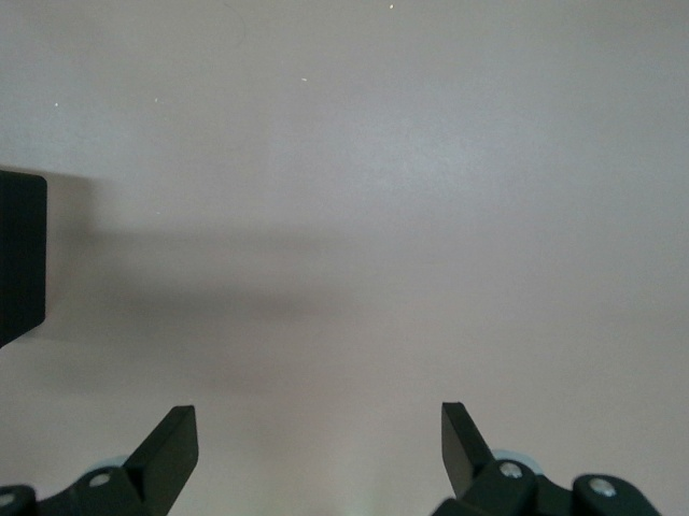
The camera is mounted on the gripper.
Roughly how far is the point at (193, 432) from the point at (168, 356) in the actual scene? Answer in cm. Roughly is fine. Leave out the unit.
54
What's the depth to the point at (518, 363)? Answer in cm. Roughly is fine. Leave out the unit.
63
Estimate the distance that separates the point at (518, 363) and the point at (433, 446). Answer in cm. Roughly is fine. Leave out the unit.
19
